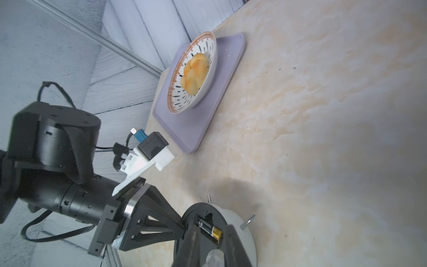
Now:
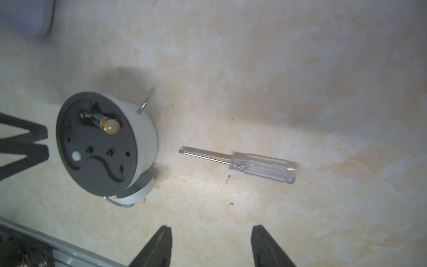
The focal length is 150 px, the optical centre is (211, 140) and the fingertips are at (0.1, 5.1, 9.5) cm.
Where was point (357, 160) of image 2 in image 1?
out of view
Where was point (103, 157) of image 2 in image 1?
out of view
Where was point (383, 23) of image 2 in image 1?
out of view
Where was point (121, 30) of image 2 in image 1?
[243, 154]
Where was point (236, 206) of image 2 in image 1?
out of view
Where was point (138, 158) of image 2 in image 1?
out of view
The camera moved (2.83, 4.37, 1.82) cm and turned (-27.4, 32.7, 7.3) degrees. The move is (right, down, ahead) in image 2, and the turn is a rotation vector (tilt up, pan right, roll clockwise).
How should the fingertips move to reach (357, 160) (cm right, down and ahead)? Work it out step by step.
Match in image 1: out of view, so can't triangulate
Depth ≈ 15.3 cm
Right of the camera ≈ 15.0 cm
Down from the camera ≈ 1.8 cm
From the fingertips = (right, down, depth) − fingertips = (15.0, 1.8, 15.3) − (0.1, 5.1, 9.5) = (14.9, -3.3, 5.8) cm
Would closing now pinch that exact spot? no
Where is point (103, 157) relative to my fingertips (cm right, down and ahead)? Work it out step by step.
Match in image 1: out of view, so can't triangulate
Depth ≈ 17.7 cm
Right of the camera ≈ -12.8 cm
Down from the camera ≈ 1.8 cm
From the fingertips = (right, down, depth) − fingertips = (-12.8, 1.8, 17.7) − (0.1, 5.1, 9.5) = (-12.9, -3.3, 8.2) cm
Would closing now pinch that exact spot? no
